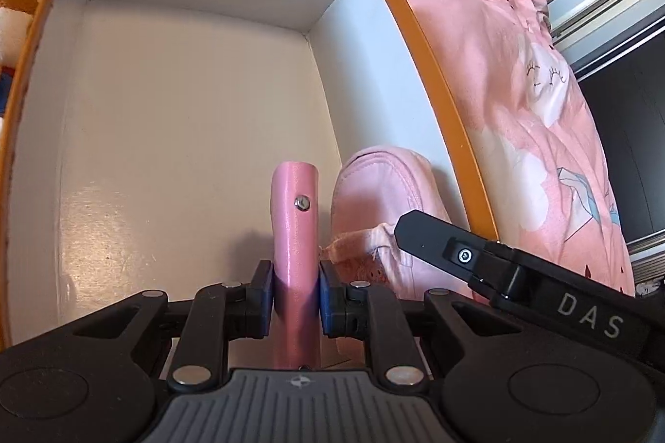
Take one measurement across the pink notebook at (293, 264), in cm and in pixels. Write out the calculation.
True size ≈ 1.7 cm
Endpoints: (274, 265), (318, 264)
Size in the image = √((318 - 274)² + (265 - 264)²) = 44 px
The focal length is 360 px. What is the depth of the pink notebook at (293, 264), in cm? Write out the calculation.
Depth = focal length × true size / size in the image = 360 × 1.7 / 44 = 13.9 cm
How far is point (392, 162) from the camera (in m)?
0.204
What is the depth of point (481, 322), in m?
0.081
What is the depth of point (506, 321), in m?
0.075
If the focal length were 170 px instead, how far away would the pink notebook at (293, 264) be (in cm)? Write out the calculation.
Depth = focal length × true size / size in the image = 170 × 1.7 / 44 = 6.6 cm
